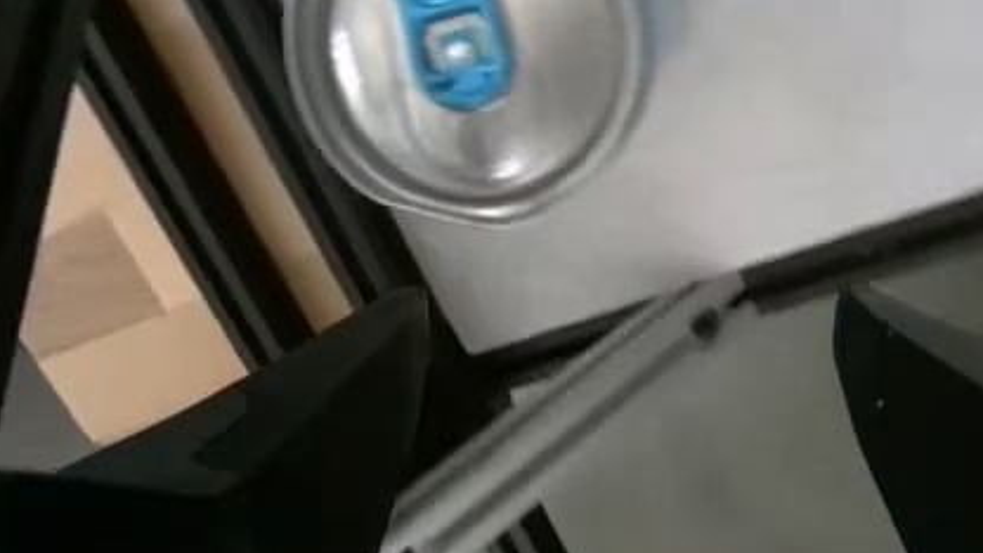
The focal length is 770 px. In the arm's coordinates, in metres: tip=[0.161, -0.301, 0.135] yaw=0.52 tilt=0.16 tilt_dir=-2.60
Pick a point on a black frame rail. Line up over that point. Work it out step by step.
Black frame rail: at (53, 107)
Going straight down, the gripper lands at: (662, 87)
Error right in the picture: about -0.140 m
Error up in the picture: about 0.011 m (measured in the arm's xy plane; from this camera angle, the point appears below the landing spot)
Picture right, in the arm's axes = (cos(yaw), sin(yaw)) = (cos(0.52), sin(0.52)) = (0.868, 0.497)
Picture up, in the arm's axes = (-sin(yaw), cos(yaw)) = (-0.497, 0.868)
Move = error right * picture right + error up * picture up = -0.140 * (0.868, 0.497) + 0.011 * (-0.497, 0.868) = (-0.127, -0.060) m
New position = tip + move = (0.161, -0.301) + (-0.127, -0.060) = (0.034, -0.361) m
Distance to move = sqrt((-0.127)^2 + (-0.060)^2) = 0.140 m
Lined up before moving (within 0.02 m)? 0.140 >= 0.02, so no
